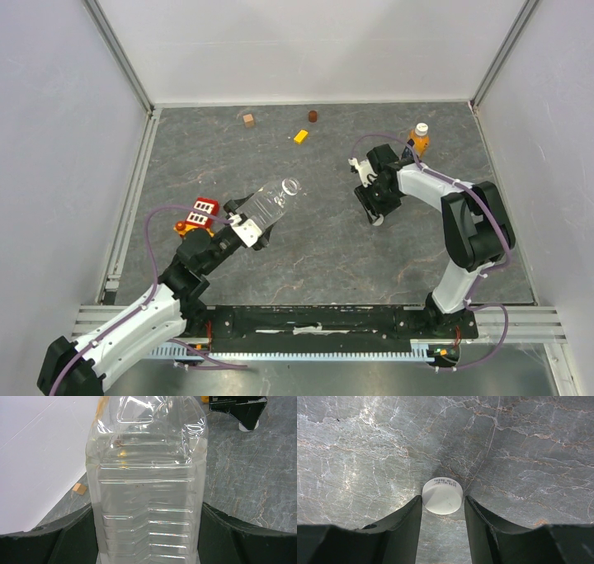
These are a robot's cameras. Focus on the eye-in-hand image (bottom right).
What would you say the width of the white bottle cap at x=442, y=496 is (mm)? Roughly 38 mm
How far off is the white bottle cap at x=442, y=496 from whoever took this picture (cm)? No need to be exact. Roughly 14 cm
